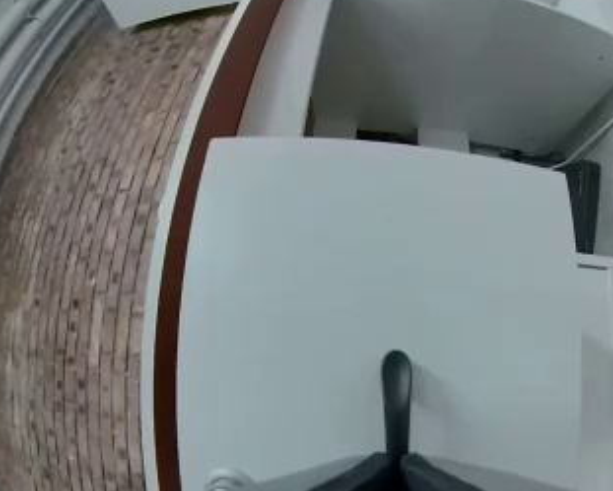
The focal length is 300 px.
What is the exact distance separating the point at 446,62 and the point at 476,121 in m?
0.191

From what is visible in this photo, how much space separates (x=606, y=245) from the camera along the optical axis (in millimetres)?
433

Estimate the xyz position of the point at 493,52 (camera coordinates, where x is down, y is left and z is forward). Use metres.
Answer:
(-0.419, -0.344, 0.500)

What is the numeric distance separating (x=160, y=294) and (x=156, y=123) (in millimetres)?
1172

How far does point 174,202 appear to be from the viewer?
25.7cm

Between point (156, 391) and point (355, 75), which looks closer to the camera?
point (156, 391)

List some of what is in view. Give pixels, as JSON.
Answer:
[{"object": "dark handle", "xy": [395, 387]}]

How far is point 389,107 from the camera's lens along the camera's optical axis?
2.360 feet

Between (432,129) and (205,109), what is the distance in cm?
64.1

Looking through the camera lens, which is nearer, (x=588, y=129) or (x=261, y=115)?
(x=261, y=115)

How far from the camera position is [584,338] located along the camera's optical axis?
203 mm

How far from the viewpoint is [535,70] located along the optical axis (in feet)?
1.612

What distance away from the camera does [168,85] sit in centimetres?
124.5

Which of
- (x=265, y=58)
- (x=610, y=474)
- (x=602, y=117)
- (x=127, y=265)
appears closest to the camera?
(x=610, y=474)

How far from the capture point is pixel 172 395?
0.751 feet

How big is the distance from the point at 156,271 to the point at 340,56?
1.954 ft

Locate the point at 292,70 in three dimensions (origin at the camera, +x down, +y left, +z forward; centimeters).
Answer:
(-22.7, 2.6, 38.5)

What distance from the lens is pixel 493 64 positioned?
20.59 inches
